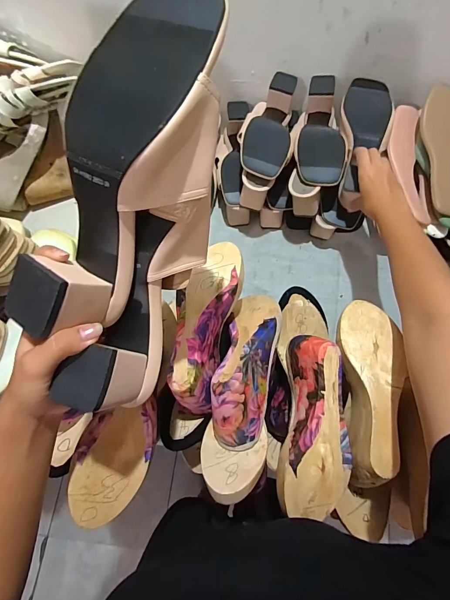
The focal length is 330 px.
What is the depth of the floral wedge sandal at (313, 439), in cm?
40.4
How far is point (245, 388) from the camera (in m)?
0.379
